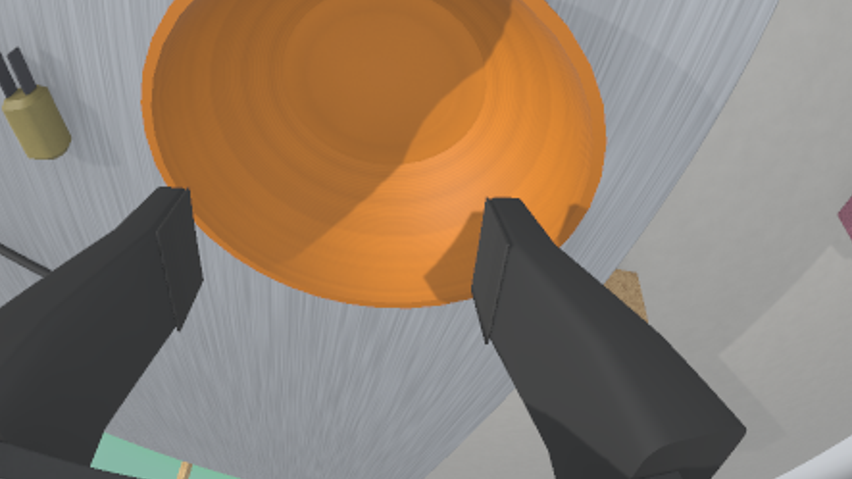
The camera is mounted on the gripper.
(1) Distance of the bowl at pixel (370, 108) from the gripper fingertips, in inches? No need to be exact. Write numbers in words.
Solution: two inches
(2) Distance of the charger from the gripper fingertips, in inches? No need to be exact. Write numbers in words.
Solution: five inches
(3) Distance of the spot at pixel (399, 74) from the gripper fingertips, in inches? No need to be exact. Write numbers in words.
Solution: two inches
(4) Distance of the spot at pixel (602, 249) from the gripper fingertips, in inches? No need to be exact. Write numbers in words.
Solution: five inches
